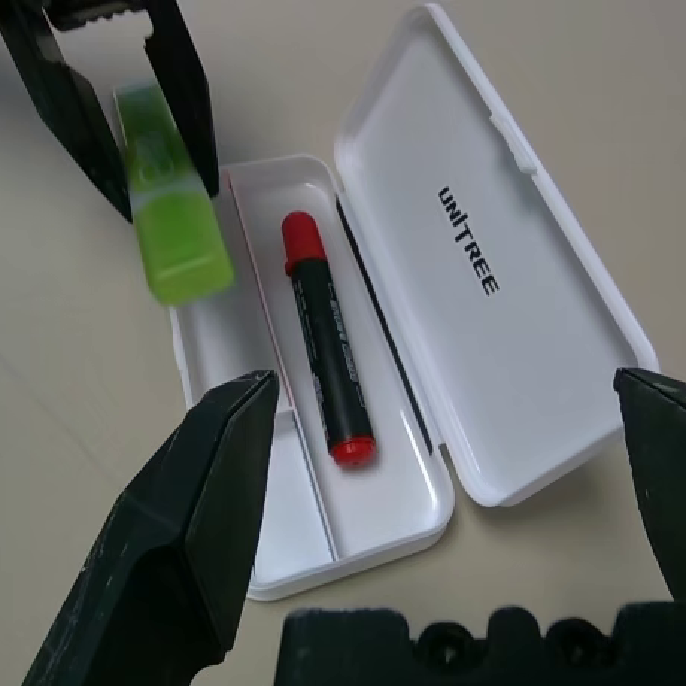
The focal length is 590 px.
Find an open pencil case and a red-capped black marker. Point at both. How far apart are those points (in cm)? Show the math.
Open pencil case: pixel (306, 388), depth ~ 23.2 cm
Red-capped black marker: pixel (324, 342), depth ~ 23.4 cm
Offset in the image plane ~ 2.0 cm
Depth offset = 23.4 - 23.2 = 0.2 cm
Straight-line distance = sqrt(offset in the image plane**2 + depth offset**2) = sqrt(2.0**2 + 0.2**2) = 2.0 cm
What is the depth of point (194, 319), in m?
0.24
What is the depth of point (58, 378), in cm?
22.6
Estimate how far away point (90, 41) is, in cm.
32.4
